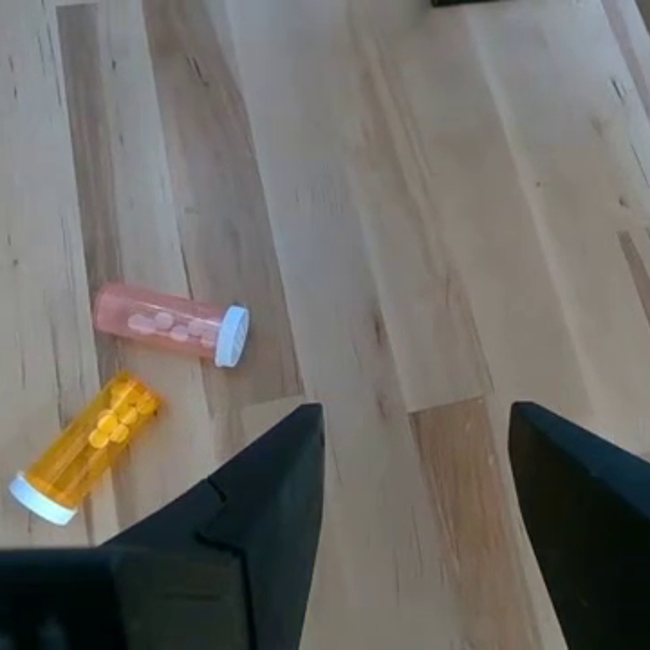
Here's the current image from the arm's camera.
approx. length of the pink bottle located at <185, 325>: 3 in
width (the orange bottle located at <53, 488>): 1 in
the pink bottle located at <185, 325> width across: 1 in
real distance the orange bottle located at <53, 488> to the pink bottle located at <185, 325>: 3 in
